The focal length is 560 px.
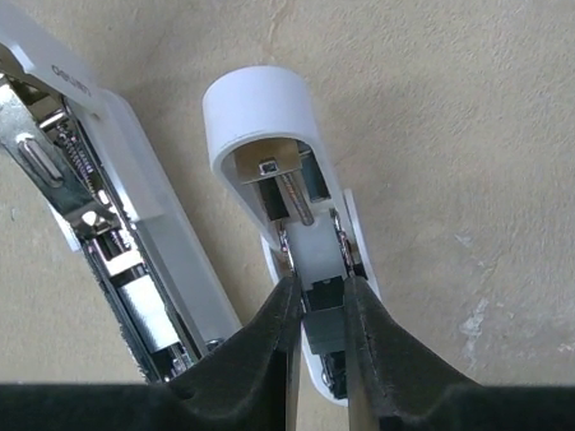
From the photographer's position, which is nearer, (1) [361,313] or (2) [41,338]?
(1) [361,313]

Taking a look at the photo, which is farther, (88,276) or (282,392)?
(88,276)

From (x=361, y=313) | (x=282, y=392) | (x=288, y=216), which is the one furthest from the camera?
(x=288, y=216)

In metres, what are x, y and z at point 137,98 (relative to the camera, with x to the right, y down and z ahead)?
(-0.046, -0.036, 0.176)

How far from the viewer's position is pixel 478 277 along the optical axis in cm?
16.8

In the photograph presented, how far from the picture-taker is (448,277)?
169 millimetres

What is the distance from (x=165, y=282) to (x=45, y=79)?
5.8 centimetres

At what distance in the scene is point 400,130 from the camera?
6.59 inches

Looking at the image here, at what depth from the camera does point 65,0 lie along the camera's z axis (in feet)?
0.578

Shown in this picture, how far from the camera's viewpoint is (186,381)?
79 millimetres

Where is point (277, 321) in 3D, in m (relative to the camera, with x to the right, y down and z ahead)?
(-0.002, 0.021, 0.108)

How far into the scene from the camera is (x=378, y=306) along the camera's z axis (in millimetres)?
117

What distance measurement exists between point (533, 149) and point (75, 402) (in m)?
0.159

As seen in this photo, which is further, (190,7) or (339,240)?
(190,7)

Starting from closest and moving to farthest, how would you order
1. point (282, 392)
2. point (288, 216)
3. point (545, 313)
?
point (282, 392) < point (288, 216) < point (545, 313)

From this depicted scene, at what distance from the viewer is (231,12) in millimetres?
170

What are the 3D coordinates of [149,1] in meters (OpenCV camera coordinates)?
(-0.041, -0.065, 0.173)

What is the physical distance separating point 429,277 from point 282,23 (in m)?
0.090

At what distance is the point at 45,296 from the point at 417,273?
0.121 metres

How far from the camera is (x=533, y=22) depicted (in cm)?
16.0

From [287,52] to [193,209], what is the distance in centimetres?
5.6

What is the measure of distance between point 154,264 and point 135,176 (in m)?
0.026

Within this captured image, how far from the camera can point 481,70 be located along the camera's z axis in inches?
6.43
